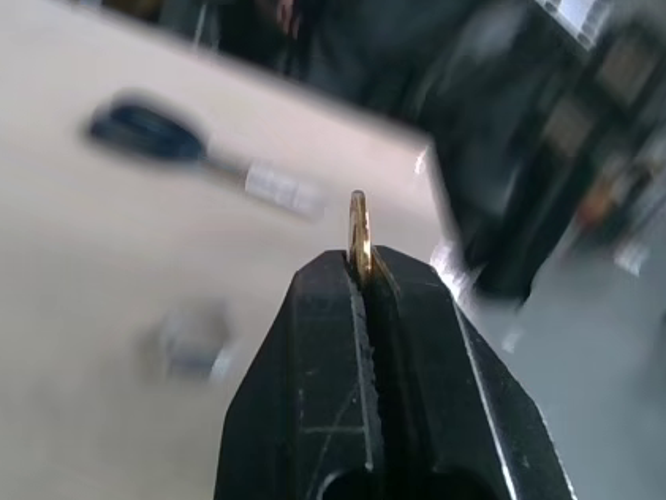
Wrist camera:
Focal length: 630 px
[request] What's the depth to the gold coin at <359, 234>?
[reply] Estimated at 10.0 centimeters.
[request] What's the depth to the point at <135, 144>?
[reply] Estimated at 41.2 centimeters.
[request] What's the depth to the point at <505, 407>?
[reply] Estimated at 6.4 centimeters.
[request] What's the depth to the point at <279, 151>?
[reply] Estimated at 49.9 centimeters.
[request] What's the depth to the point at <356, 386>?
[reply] Estimated at 6.4 centimeters.
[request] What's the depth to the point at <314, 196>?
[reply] Estimated at 46.0 centimeters.
